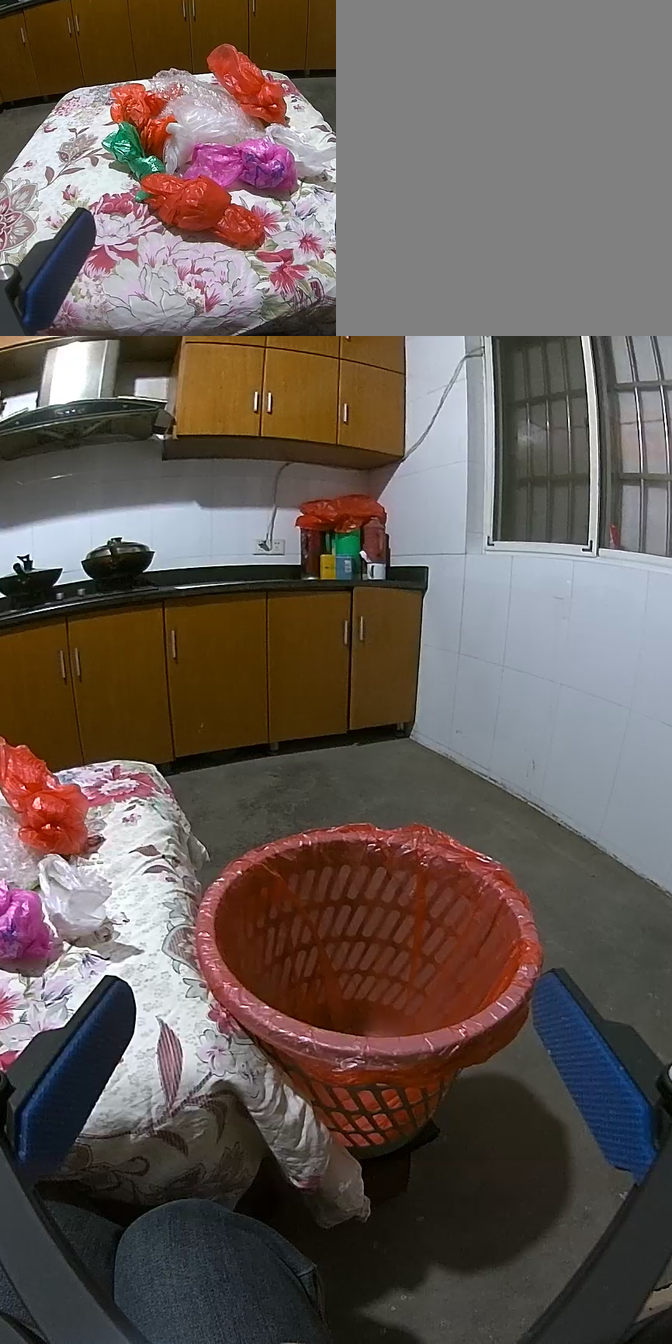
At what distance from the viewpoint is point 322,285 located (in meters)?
0.233

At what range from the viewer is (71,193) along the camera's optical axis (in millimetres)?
394

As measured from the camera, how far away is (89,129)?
1.756ft

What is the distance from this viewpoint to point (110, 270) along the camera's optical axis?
28.7 centimetres

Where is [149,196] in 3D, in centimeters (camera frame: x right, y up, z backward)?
(-2.3, -3.3, -34.5)

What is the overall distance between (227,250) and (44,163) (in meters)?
0.327

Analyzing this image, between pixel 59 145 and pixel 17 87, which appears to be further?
pixel 17 87

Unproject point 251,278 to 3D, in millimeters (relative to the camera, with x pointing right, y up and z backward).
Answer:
(75, -107, -257)

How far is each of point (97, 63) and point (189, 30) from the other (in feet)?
2.102

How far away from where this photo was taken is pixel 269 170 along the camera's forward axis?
0.320m

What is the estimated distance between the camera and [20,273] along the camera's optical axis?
3.07 inches

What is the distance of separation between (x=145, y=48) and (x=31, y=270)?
183.6 centimetres

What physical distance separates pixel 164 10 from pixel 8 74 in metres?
1.222

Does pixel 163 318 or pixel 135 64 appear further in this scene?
pixel 135 64

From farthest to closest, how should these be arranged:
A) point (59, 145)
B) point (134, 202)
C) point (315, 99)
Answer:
point (315, 99), point (59, 145), point (134, 202)

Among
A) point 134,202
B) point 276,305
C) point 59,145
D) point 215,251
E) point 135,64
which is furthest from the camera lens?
point 135,64

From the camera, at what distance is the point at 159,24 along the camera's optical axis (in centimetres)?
164.3

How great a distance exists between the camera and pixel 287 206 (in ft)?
1.048

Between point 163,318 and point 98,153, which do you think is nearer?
point 163,318

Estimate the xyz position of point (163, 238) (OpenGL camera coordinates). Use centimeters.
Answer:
(-0.6, -7.7, -31.3)

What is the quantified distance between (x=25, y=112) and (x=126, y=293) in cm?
201.4

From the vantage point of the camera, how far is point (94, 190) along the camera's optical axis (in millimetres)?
392

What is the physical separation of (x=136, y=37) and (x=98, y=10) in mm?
306
